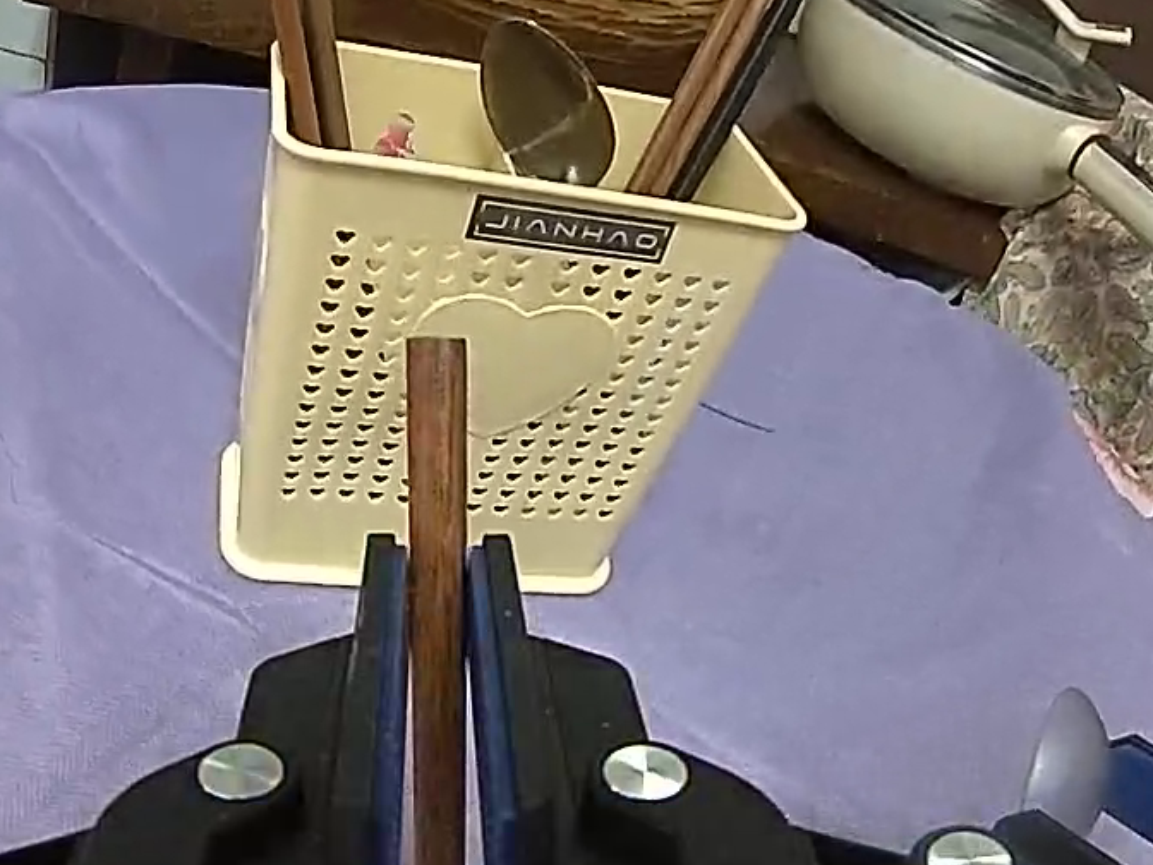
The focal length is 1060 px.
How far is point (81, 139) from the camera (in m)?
0.50
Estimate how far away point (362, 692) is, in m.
0.09
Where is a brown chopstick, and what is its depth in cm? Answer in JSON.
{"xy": [436, 366], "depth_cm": 12.3}
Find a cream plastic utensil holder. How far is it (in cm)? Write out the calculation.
Pixel: (599, 311)
Edges: (253, 303), (715, 367)
Span in pixels = sqrt((715 - 253)^2 + (367 - 303)^2) = 466 px
Physical span ≈ 13.0 cm
Distance from the camera = focal length * physical span / span in pixels = 1060 * 13.0 / 466 = 29.6 cm
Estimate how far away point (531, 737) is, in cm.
8.5
